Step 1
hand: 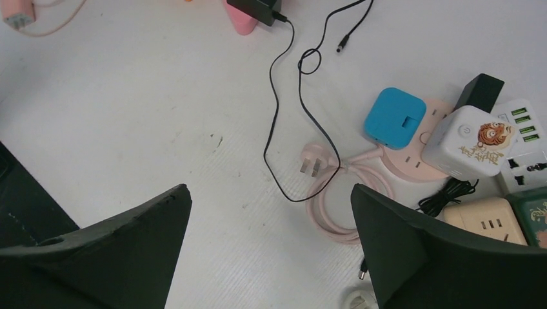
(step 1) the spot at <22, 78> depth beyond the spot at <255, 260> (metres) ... 0.11
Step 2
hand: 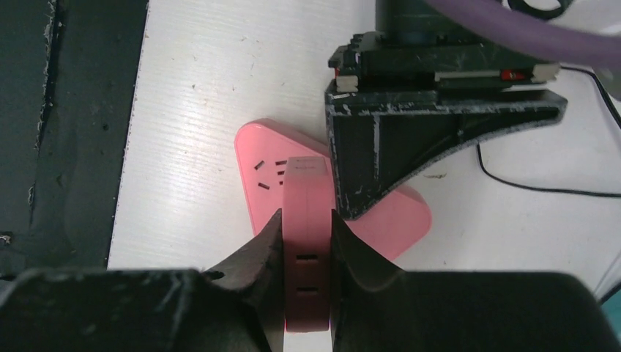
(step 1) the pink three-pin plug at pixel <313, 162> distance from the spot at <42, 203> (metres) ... 0.42
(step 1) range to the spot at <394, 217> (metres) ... 0.10
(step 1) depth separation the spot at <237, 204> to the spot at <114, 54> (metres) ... 0.07
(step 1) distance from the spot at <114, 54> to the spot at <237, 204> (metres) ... 0.32
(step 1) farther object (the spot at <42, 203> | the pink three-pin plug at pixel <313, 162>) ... spot at <42, 203>
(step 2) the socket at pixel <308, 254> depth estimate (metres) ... 0.11
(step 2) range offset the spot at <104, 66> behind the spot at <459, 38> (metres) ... 0.10
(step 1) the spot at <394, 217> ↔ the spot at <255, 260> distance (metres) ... 0.30
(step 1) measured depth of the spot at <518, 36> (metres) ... 0.36
